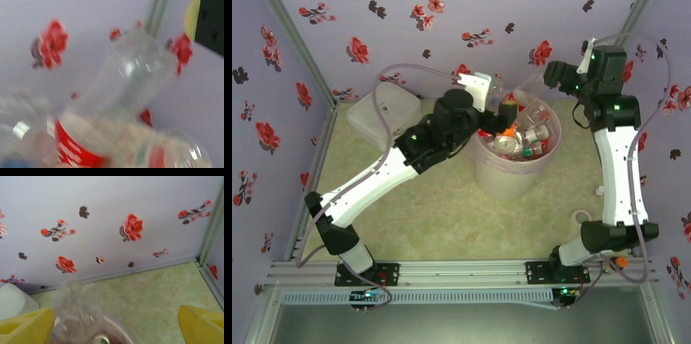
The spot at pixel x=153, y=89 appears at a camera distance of twenty-six centimetres.
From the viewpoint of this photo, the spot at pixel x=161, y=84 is twenty-six centimetres away.
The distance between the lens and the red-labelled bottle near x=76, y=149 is twenty-six centimetres.
